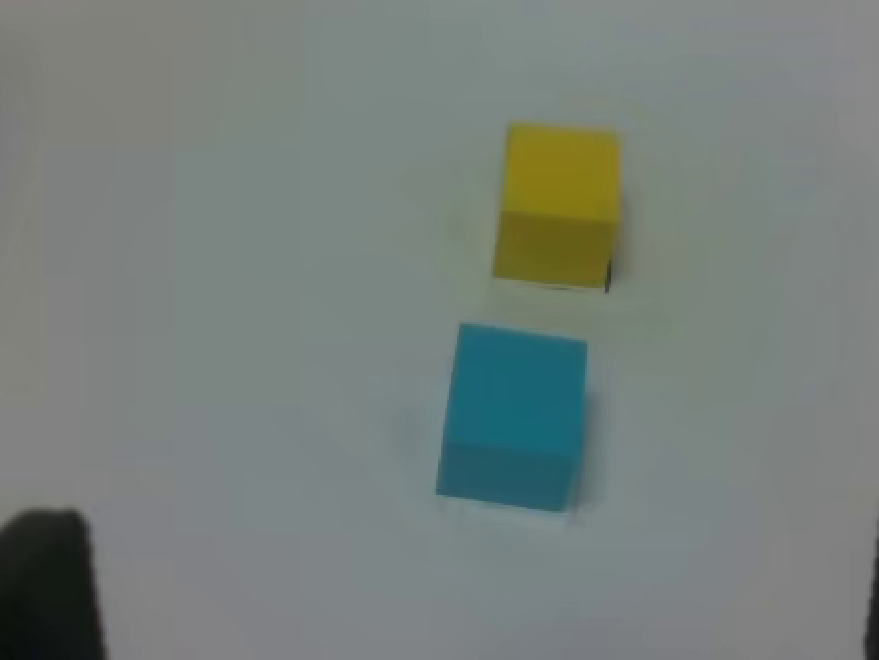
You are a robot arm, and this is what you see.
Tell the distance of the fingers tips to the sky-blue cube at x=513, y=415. 24.5 centimetres
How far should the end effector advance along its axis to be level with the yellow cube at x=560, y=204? 28.5 centimetres
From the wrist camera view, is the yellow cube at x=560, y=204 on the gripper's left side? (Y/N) N
